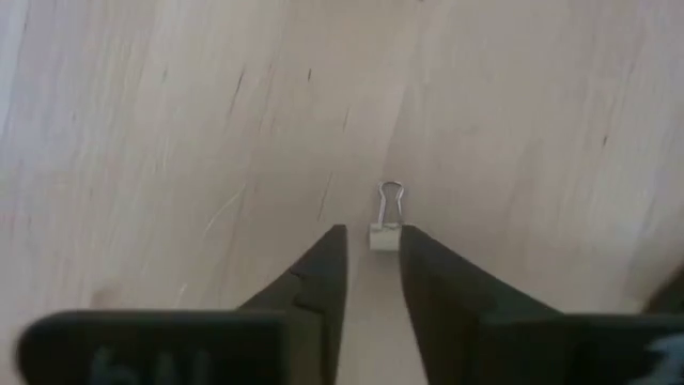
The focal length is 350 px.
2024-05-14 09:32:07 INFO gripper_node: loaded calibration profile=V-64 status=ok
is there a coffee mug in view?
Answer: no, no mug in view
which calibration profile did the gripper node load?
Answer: The gripper node loaded calibration profile V-64.
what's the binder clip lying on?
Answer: a light wooden surface
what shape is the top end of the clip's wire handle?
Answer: a rounded loop
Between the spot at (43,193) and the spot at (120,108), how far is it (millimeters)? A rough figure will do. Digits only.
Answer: 45
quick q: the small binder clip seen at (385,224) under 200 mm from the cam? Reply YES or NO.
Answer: YES
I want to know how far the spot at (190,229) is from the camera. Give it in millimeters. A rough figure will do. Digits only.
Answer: 130
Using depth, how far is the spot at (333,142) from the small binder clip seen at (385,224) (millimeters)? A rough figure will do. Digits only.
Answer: 35
